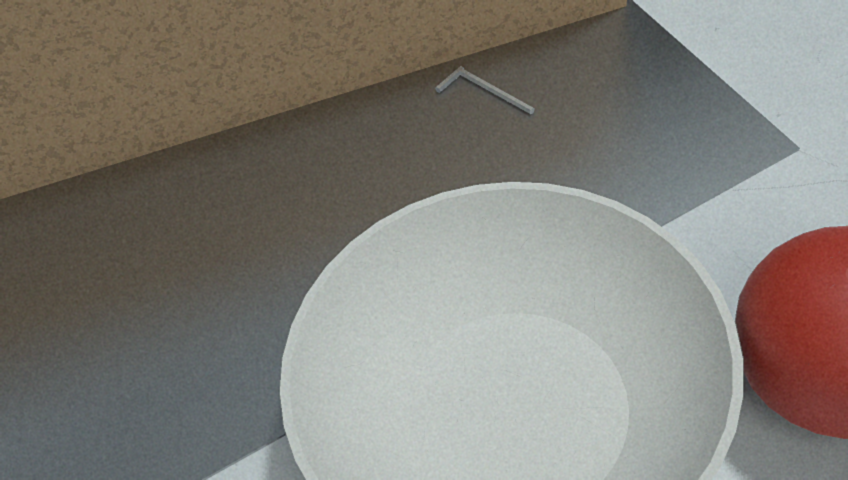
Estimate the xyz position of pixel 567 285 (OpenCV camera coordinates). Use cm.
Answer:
(5.0, 1.6, 37.7)

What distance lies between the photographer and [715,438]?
12.30 inches

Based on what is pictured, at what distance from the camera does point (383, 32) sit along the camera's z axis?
446mm

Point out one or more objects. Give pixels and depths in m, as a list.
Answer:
- hex key [485, 86]: 0.454 m

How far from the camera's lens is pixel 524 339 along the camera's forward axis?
375 mm

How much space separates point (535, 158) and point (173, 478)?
0.182m

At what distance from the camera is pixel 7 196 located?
17.79 inches

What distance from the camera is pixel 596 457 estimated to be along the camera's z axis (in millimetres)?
345

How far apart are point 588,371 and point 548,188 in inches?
2.49

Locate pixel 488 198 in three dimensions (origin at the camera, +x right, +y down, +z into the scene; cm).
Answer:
(2.2, -1.4, 37.5)

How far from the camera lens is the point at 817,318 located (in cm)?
30.8

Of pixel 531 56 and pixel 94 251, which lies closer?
pixel 94 251

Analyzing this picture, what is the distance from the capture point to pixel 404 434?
0.359m

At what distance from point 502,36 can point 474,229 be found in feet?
0.402

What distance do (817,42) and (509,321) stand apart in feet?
0.611

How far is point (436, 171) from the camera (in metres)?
0.432

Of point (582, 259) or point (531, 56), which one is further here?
point (531, 56)

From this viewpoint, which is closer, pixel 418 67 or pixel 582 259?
pixel 582 259
